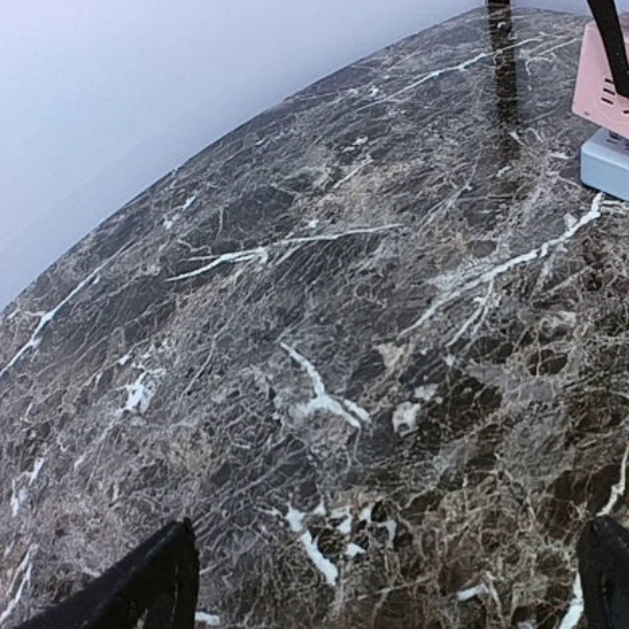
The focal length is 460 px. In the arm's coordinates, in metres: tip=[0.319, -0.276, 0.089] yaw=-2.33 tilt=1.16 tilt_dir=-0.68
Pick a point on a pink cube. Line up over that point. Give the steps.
Pink cube: at (604, 87)
Where the gripper would land: (432, 591)
Offset right in the picture ≈ 0.126 m
Offset up in the picture ≈ 0.217 m
Picture right, in the arm's axes = (cos(yaw), sin(yaw)) = (cos(-2.33), sin(-2.33)) = (-0.688, -0.725)
Picture up, in the arm's axes = (-sin(yaw), cos(yaw)) = (0.725, -0.688)
Move = offset right × picture right + offset up × picture up = 0.126 × (-0.688, -0.725) + 0.217 × (0.725, -0.688) = (0.071, -0.241) m
Goal = tip + move = (0.319, -0.276) + (0.071, -0.241) = (0.390, -0.517) m
Length of the move = √(0.071² + (-0.241)²) = 0.251 m
Lined up before moving (within 0.02 m)? 0.251 ≥ 0.02, so no
